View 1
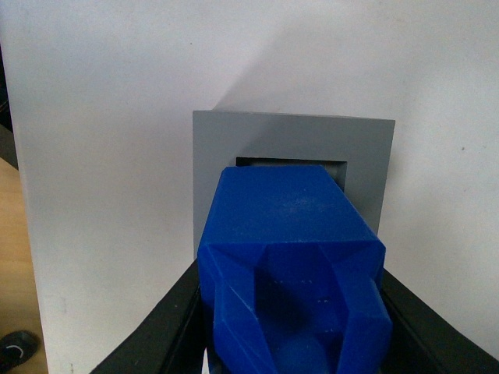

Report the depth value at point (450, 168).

9 inches

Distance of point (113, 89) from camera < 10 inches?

yes

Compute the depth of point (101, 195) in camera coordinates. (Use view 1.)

9 inches

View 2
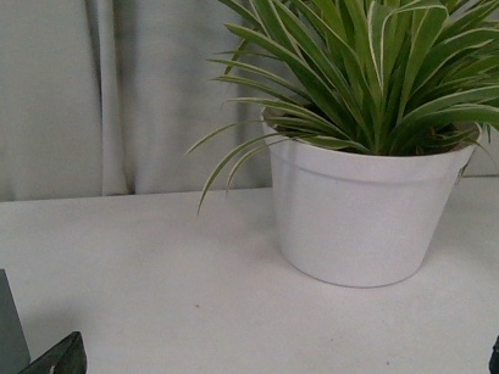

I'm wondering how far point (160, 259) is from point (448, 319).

10 inches

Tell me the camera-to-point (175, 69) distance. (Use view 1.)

8 inches

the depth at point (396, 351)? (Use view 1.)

3 inches

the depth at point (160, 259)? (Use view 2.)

18 inches

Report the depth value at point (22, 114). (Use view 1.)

8 inches

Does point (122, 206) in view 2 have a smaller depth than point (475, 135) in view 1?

no

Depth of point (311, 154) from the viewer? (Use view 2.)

15 inches

